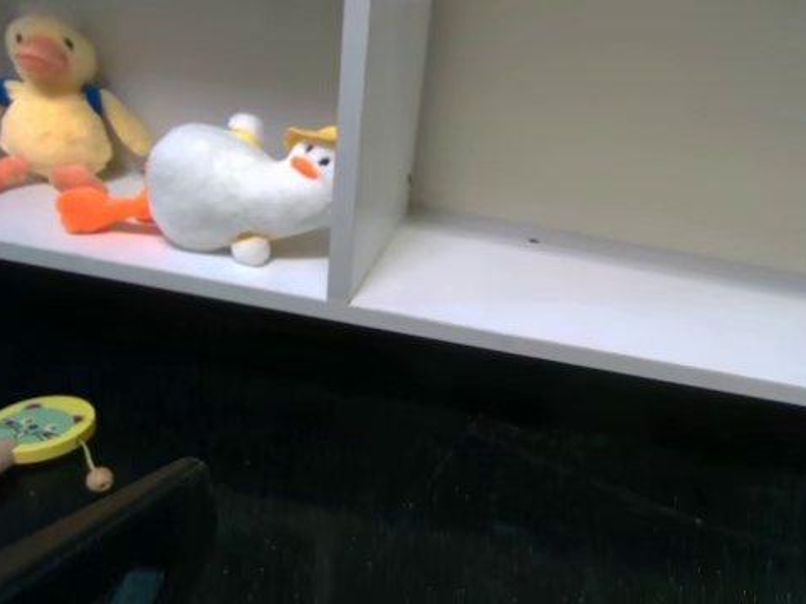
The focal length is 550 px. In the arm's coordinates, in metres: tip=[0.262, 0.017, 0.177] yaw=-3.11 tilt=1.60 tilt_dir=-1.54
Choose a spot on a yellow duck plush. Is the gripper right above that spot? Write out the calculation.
Yellow duck plush: at (59, 109)
Where the gripper would land: below the image
Gap right in the image ≈ -0.296 m
Gap up in the image ≈ 0.321 m
Image right, in the arm's axes = (cos(yaw), sin(yaw)) = (cos(-3.11), sin(-3.11)) = (-1.000, -0.032)
Image up, in the arm's axes = (-sin(yaw), cos(yaw)) = (0.032, -1.000)
Move = gap right × image right + gap up × image up = -0.296 × (-1.000, -0.032) + 0.321 × (0.032, -1.000) = (0.306, -0.312) m
Target = tip + move = (0.262, 0.017) + (0.306, -0.312) = (0.568, -0.295) m
Length of the move = √(0.306² + (-0.312)²) = 0.437 m
Lined up (within 0.02 m)? 0.437 ≥ 0.02, so no
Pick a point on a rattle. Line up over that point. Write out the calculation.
Rattle: at (39, 428)
Where the gripper would land: below the image
Gap right in the image ≈ -0.218 m
Gap up in the image ≈ 0.152 m
Image right, in the arm's axes = (cos(yaw), sin(yaw)) = (cos(-3.11), sin(-3.11)) = (-1.000, -0.032)
Image up, in the arm's axes = (-sin(yaw), cos(yaw)) = (0.032, -1.000)
Move = gap right × image right + gap up × image up = -0.218 × (-1.000, -0.032) + 0.152 × (0.032, -1.000) = (0.223, -0.145) m
Target = tip + move = (0.262, 0.017) + (0.223, -0.145) = (0.485, -0.128) m
Length of the move = √(0.223² + (-0.145)²) = 0.266 m
Lined up already (within 0.02 m)? 0.266 ≥ 0.02, so no
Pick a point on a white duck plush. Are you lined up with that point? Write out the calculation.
White duck plush: at (234, 200)
Where the gripper would land: below the image
Gap right in the image ≈ -0.140 m
Gap up in the image ≈ 0.231 m
Image right, in the arm's axes = (cos(yaw), sin(yaw)) = (cos(-3.11), sin(-3.11)) = (-1.000, -0.032)
Image up, in the arm's axes = (-sin(yaw), cos(yaw)) = (0.032, -1.000)
Move = gap right × image right + gap up × image up = -0.140 × (-1.000, -0.032) + 0.231 × (0.032, -1.000) = (0.147, -0.227) m
Target = tip + move = (0.262, 0.017) + (0.147, -0.227) = (0.409, -0.210) m
Length of the move = √(0.147² + (-0.227)²) = 0.270 m
Lined up (within 0.02 m)? 0.270 ≥ 0.02, so no
